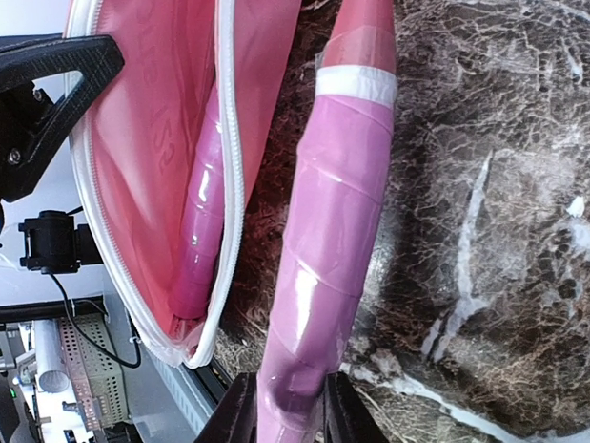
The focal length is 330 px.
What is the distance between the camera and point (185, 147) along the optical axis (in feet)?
0.515

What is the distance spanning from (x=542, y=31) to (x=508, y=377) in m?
0.106

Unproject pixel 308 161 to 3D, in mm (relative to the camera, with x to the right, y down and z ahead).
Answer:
(4, -16, 86)

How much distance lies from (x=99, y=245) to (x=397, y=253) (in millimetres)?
140

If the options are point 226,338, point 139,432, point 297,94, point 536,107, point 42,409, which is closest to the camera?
point 536,107

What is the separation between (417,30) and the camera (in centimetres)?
9.8

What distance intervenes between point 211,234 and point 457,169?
4.66 inches

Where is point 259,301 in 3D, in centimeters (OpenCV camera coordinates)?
(-2.0, 4.4, 17.8)

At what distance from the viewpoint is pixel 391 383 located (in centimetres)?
11.5

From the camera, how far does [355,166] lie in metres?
0.081

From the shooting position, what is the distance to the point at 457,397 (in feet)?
0.307

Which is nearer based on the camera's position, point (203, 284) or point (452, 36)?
point (452, 36)

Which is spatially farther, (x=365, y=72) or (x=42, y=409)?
(x=42, y=409)

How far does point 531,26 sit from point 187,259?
0.607ft

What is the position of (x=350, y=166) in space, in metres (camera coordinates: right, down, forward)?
(0.014, -0.014, 0.081)

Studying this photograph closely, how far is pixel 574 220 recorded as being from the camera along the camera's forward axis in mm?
67

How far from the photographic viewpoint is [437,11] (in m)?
0.091

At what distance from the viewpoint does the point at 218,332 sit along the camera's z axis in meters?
0.219

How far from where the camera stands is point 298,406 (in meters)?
0.091

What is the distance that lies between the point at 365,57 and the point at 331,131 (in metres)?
0.022

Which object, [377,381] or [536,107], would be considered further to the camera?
[377,381]

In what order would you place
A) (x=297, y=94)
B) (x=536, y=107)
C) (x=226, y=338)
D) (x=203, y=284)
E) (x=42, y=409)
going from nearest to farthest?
1. (x=536, y=107)
2. (x=297, y=94)
3. (x=203, y=284)
4. (x=226, y=338)
5. (x=42, y=409)

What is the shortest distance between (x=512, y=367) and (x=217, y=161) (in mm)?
141
